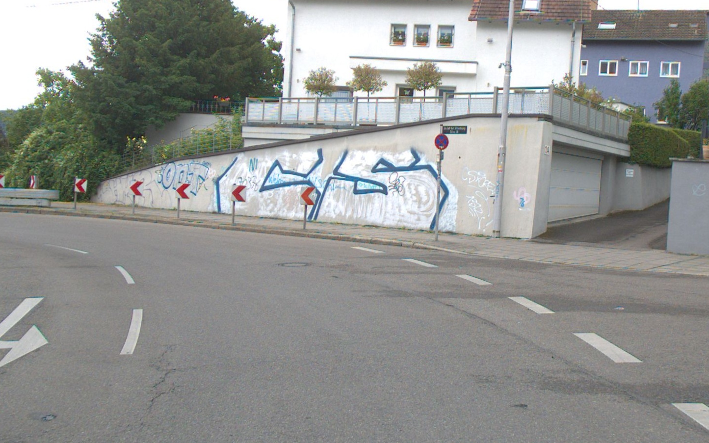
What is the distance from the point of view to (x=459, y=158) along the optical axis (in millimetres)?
24040

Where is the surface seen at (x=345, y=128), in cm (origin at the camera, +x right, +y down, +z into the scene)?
(-31, -314, 2808)

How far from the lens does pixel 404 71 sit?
32.4 m

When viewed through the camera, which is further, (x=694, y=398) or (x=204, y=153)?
(x=204, y=153)

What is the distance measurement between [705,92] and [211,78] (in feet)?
95.8

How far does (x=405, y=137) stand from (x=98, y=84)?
55.6 feet

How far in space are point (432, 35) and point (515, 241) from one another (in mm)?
14818

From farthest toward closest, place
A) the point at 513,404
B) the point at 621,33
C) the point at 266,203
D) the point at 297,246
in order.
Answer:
the point at 621,33, the point at 266,203, the point at 297,246, the point at 513,404

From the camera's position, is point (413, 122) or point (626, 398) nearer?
point (626, 398)

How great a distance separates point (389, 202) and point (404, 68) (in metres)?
8.37

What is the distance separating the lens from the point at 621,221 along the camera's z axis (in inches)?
1061

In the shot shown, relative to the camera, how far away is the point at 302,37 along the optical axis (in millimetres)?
35565

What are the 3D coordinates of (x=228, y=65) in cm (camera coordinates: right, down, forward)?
(-615, -728, 3922)

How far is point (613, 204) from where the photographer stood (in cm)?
2912

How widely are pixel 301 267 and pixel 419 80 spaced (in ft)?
41.5

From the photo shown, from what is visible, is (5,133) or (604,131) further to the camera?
(5,133)

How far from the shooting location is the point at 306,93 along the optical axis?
35639 mm

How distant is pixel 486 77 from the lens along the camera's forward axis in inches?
1246

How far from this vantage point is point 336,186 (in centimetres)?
2731

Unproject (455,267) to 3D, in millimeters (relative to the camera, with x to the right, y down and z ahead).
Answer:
(2044, 880, 15965)

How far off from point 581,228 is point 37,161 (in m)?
26.6

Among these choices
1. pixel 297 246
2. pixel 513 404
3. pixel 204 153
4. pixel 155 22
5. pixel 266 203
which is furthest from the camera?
pixel 155 22

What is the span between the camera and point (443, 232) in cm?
2408
